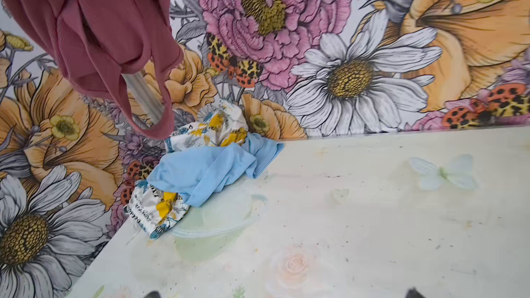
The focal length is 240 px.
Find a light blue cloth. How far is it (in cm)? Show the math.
Position in the image: (194, 172)
Edge pixels: (154, 187), (274, 157)
Size in the image = sqrt((274 - 154)**2 + (187 - 157)**2) = 124 px
Actual size ~ 31.5 cm
Distance from the camera = focal length * actual size / size in the image = 240 * 31.5 / 124 = 61.0 cm
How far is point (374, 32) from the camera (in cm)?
45.7
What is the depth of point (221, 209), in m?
0.577
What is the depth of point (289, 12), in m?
0.485
